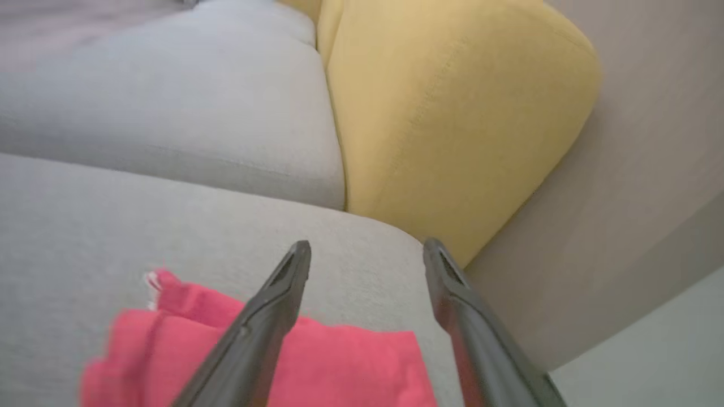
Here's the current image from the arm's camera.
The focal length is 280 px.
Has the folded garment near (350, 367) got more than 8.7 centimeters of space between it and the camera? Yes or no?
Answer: yes
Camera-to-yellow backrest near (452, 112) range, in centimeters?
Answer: approx. 38.3 centimeters
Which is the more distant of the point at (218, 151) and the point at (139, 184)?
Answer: the point at (218, 151)
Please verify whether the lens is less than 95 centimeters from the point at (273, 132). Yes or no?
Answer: yes
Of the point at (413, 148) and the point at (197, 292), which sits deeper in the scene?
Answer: the point at (413, 148)
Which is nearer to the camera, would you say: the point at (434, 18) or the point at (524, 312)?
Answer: the point at (434, 18)
